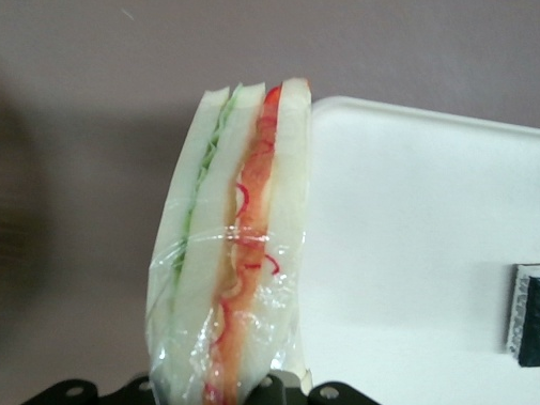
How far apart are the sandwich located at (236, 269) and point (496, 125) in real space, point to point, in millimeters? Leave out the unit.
256
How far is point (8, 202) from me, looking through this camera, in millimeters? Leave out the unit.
310
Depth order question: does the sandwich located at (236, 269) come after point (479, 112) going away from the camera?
no
